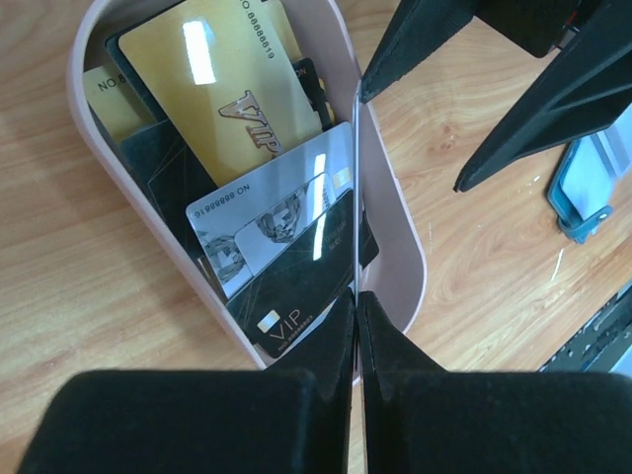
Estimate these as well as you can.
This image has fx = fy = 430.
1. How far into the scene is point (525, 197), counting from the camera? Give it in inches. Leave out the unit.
13.5
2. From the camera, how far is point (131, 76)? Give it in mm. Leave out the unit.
150
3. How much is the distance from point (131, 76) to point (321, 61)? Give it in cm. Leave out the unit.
7.7
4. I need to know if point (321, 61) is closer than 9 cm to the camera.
no
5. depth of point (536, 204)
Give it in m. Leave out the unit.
0.354
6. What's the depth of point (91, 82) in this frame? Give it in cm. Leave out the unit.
15.0
